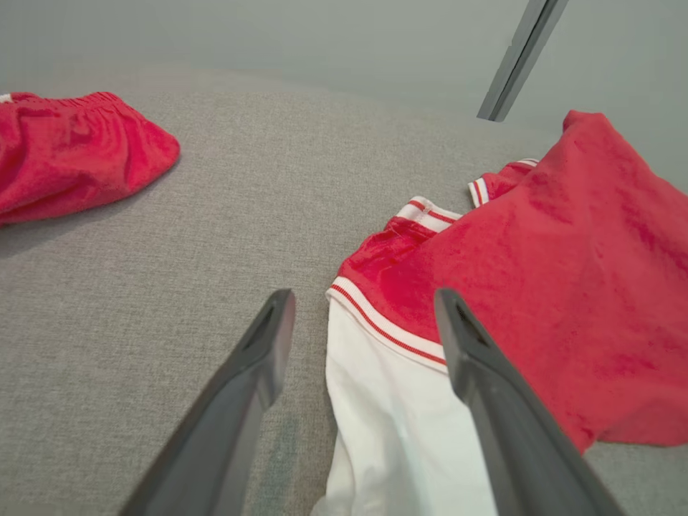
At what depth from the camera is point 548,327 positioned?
0.634 feet

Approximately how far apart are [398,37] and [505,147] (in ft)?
1.186

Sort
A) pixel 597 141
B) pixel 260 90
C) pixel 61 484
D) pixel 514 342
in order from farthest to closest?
pixel 260 90 → pixel 597 141 → pixel 514 342 → pixel 61 484

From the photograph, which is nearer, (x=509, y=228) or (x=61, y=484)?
(x=61, y=484)

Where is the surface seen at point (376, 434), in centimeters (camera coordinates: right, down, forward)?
(1.4, 7.5, 14.6)

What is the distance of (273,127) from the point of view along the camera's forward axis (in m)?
0.328

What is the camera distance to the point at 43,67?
38.4 cm

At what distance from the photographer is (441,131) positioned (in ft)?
1.253

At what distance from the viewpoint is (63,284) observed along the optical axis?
7.92 inches

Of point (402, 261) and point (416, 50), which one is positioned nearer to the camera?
point (402, 261)

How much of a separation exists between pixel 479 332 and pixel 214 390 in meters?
0.060

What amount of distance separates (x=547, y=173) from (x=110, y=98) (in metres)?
0.326

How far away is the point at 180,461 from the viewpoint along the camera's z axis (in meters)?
0.059

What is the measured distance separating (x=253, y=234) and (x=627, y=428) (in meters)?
0.256

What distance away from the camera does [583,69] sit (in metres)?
0.643

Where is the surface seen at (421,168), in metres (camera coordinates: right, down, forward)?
(0.070, -0.082, 0.318)

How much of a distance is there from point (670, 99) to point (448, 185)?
73.2 centimetres

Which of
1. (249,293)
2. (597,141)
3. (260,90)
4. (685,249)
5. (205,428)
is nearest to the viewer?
(205,428)

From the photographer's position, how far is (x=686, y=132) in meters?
0.706

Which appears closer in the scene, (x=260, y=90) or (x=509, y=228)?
(x=509, y=228)

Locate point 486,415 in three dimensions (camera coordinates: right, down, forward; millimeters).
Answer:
(27, 30, 64)

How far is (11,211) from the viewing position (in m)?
0.202

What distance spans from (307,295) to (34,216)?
0.529ft
